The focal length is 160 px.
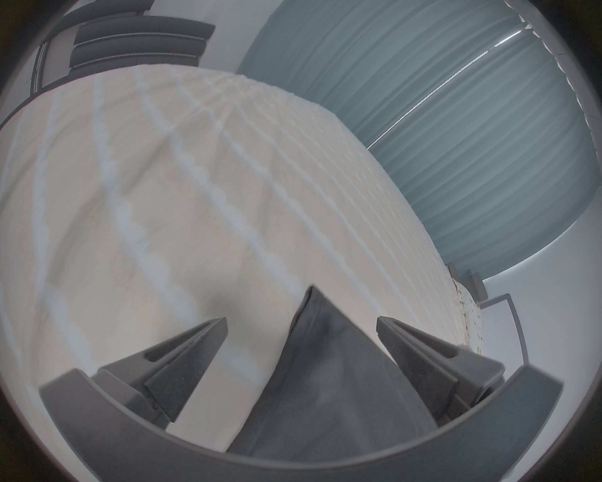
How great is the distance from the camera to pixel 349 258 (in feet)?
0.737

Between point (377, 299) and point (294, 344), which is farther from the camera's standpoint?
point (377, 299)

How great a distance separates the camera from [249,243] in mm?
141

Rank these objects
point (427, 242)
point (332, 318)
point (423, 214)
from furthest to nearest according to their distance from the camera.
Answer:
point (423, 214), point (427, 242), point (332, 318)

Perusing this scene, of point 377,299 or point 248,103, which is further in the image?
point 248,103

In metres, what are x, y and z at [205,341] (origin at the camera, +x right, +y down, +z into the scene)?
(-0.048, 0.051, 0.067)

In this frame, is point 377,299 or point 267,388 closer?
point 267,388

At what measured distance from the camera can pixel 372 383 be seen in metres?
0.140

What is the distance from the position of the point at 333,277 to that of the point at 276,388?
12.7 cm

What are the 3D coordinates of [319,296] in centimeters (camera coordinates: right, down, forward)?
(1.9, 5.5, 15.7)

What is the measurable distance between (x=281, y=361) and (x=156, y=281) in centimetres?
10.6

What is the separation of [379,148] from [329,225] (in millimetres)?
1295

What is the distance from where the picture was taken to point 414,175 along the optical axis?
109.1 centimetres

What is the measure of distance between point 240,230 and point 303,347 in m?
0.115

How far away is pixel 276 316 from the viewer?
126 mm

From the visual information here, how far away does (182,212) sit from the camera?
11.4cm

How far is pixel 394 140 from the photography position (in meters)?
1.037

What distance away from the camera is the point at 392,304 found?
245 millimetres

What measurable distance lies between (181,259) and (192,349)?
6.8 cm

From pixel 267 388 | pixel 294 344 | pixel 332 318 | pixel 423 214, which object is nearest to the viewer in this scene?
pixel 267 388

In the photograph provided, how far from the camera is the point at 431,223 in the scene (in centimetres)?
119.0

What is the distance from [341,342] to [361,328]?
0.046 m

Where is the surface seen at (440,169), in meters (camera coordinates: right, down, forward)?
(1.083, -0.556, 0.956)
